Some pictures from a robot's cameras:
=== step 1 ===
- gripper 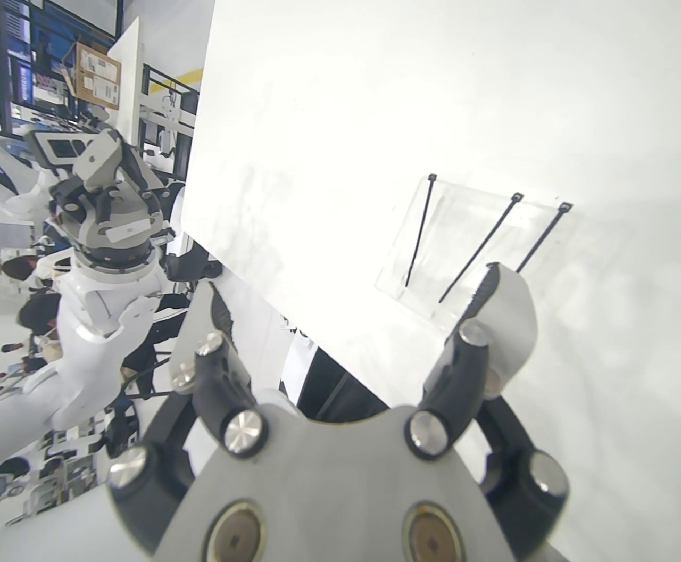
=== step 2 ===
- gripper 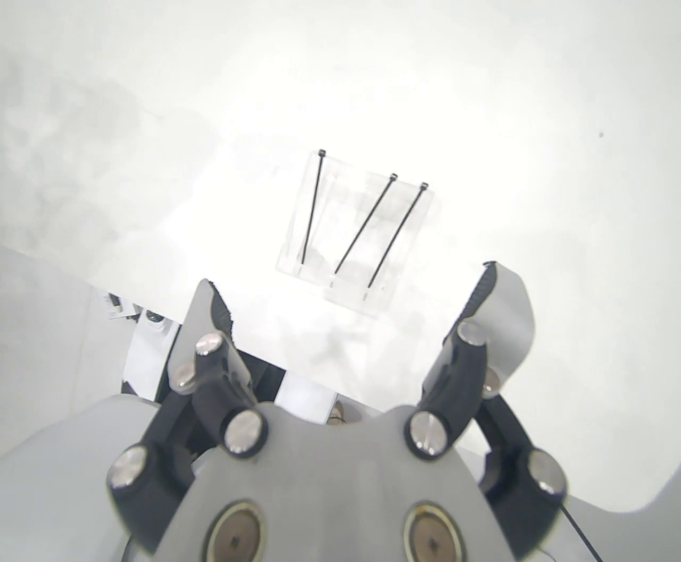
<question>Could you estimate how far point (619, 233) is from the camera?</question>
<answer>189 mm</answer>
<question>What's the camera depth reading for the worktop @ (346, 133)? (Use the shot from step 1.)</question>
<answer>272 mm</answer>
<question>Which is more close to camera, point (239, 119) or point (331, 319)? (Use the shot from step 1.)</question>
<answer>point (331, 319)</answer>
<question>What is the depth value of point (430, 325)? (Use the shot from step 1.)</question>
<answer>208 mm</answer>
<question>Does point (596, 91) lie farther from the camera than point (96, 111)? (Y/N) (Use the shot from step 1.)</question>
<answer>N</answer>
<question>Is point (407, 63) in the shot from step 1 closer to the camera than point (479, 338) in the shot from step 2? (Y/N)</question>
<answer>N</answer>
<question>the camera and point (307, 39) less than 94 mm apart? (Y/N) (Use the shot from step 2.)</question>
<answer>N</answer>
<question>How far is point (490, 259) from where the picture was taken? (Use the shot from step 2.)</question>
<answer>204 mm</answer>
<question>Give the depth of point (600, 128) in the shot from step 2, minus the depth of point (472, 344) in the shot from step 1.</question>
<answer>109 mm</answer>
